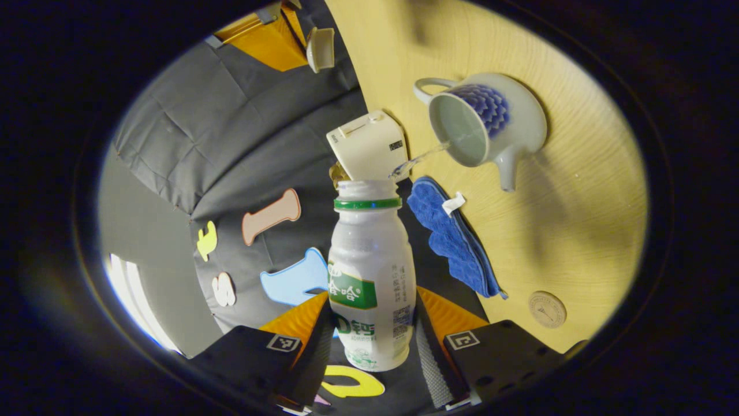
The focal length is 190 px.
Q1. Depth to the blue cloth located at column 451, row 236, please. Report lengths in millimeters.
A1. Around 377 mm

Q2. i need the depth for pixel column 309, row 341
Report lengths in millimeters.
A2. Around 66 mm

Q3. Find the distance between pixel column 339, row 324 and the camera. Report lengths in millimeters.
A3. Around 98 mm

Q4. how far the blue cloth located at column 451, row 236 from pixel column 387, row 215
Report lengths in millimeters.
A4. Around 338 mm

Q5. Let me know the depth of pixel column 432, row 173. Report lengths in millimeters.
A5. Around 405 mm

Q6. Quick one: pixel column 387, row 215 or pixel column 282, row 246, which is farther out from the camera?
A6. Pixel column 282, row 246

